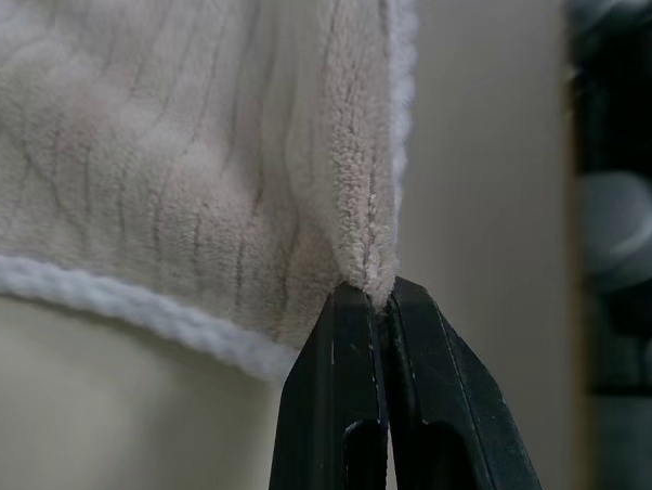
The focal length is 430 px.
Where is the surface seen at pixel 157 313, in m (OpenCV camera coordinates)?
(-0.042, 0.017, 0.106)

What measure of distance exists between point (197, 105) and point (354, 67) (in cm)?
6.0

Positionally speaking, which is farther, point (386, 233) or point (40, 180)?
point (40, 180)

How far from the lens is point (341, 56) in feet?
0.272

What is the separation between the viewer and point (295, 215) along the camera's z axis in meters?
0.105

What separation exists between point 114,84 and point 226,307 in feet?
0.245

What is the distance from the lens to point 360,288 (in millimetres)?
78

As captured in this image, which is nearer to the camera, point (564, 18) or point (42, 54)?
point (42, 54)

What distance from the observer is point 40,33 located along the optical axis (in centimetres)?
12.6

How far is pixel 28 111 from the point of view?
11.5cm

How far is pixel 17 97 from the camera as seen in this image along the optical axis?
115 millimetres

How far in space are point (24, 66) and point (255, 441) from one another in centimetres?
12.0

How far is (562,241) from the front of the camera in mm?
153

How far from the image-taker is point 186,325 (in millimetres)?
104

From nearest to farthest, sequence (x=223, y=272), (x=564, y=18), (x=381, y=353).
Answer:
(x=381, y=353) < (x=223, y=272) < (x=564, y=18)

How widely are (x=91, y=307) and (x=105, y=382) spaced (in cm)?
2.0

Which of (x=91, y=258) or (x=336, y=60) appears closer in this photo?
(x=336, y=60)

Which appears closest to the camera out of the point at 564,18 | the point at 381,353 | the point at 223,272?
the point at 381,353

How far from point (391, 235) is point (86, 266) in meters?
0.080

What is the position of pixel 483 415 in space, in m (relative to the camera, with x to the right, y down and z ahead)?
(0.022, 0.024, 0.059)

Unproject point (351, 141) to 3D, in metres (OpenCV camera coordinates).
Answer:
(0.005, -0.020, 0.081)

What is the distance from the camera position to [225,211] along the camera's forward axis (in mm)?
107

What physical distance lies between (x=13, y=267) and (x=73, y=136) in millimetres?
38
